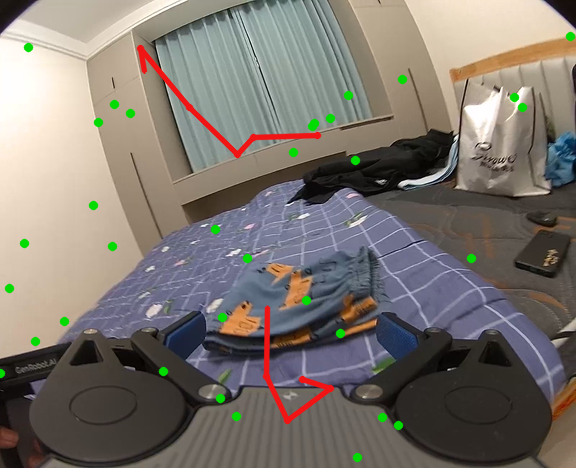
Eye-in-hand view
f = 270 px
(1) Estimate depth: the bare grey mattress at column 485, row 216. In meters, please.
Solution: Estimated at 0.495 metres.
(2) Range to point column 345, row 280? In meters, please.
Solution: 0.313 metres, roughly.
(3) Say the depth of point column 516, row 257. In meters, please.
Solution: Somewhere near 0.305 metres.
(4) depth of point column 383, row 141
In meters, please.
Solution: Roughly 1.890 metres.
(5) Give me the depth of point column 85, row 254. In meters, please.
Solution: Approximately 1.445 metres.
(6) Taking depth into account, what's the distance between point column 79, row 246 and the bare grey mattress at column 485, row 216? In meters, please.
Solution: Close to 2.104 metres.
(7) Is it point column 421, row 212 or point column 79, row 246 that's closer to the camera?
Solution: Closer: point column 421, row 212
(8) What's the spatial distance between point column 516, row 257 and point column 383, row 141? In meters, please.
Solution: I get 1.848 metres.
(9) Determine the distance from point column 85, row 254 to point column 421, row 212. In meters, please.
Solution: I get 1.947 metres.
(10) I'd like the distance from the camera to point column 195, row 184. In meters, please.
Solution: I'd say 1.967 metres.
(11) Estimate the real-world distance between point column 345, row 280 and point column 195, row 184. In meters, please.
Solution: I get 1.932 metres.
